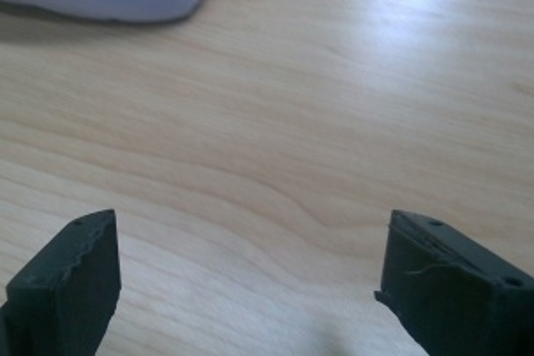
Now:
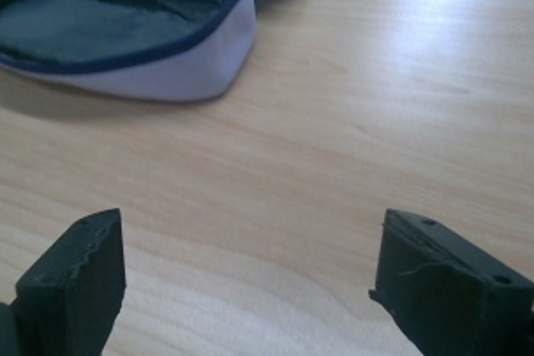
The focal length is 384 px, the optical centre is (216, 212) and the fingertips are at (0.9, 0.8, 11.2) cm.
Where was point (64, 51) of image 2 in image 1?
out of view
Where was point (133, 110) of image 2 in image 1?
[91, 32]
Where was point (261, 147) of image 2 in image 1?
[228, 66]
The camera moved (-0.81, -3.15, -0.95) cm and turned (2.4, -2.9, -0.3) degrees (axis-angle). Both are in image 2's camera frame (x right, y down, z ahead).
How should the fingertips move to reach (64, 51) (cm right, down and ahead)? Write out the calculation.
In image 1: out of view, so can't triangulate
Depth by eye ~ 26.2 cm
Right of the camera ~ -10.5 cm
Down from the camera ~ -11.1 cm
From the fingertips = (right, down, depth) - fingertips = (-10.5, -11.1, 26.2) - (0.9, 0.8, 11.2) = (-11.4, -11.9, 15.0) cm
Is that point where the fingertips would close? no
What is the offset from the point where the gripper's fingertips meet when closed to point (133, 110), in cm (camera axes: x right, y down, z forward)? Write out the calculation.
In image 1: (91, 32)
Lens distortion: small
With the camera's turn undone = (91, 32) rotated by (-2.4, 2.9, 0.3) degrees = (115, 53)
Shift in y = 53 - 110 = -57 px
Pixels from centre = 53 - 212 = -159 px
Depth = (focal length * move down - pixels from centre * move ahead) / shift = (384 * (-3.15) - (-159) * (-0.95)) / (-57) = (-1209.6 - 151.05) / (-57) = -1360.65 / (-57) = 23.9 cm
Right of the camera = (x - centre x) * depth / focal length = (133 - 216) * 23.9 / 384 = -5.2 cm
Down from the camera = (y - centre y) * depth / focal length = (110 - 212) * 23.9 / 384 = -6.3 cm
From the fingertips = (right, down, depth) - fingertips = (-5.2, -6.3, 23.9) - (0.9, 0.8, 11.2) = (-6.1, -7.1, 12.7) cm
Is that point where the fingertips would close? no
